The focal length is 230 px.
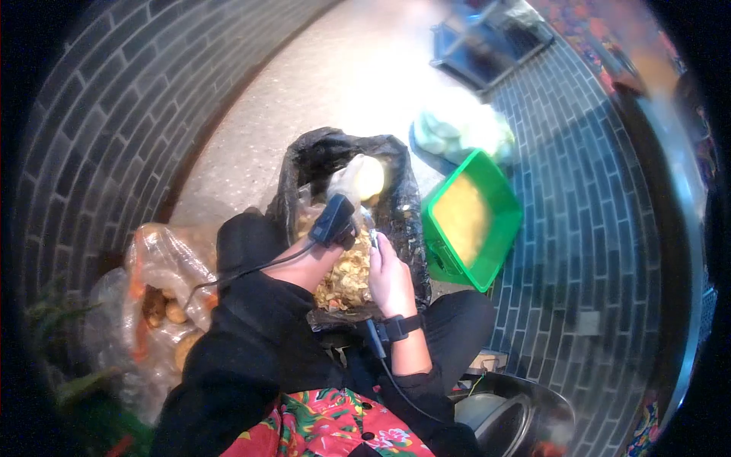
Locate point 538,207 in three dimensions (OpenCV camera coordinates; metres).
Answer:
(0.793, -0.115, 0.880)

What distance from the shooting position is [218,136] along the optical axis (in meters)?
0.754

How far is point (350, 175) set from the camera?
0.372 meters

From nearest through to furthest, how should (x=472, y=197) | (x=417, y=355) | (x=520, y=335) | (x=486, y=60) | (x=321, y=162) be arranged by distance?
(x=417, y=355)
(x=321, y=162)
(x=520, y=335)
(x=472, y=197)
(x=486, y=60)

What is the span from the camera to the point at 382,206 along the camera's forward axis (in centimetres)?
82.0

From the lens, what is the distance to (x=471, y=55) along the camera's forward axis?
1268mm

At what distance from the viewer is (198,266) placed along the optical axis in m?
0.396

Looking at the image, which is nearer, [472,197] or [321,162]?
[321,162]

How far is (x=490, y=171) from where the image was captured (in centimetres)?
91.3

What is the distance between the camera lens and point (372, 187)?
400 millimetres

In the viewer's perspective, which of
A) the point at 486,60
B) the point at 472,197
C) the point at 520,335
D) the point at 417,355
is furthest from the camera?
the point at 486,60

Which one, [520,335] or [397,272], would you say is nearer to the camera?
[397,272]

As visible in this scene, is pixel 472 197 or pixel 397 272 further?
pixel 472 197

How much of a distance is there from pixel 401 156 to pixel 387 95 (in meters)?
0.638

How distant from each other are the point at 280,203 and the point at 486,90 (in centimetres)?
159.2

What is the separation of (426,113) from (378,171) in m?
0.850

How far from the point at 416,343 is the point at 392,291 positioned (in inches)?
3.31

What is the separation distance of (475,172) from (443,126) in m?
0.250

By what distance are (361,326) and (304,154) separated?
0.451 metres

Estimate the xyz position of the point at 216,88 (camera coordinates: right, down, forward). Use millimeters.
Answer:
(-551, -519, 596)

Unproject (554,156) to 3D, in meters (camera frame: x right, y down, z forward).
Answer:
(0.885, -0.355, 0.805)

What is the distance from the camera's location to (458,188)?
0.998 metres

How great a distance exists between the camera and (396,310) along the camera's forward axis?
12.09 inches
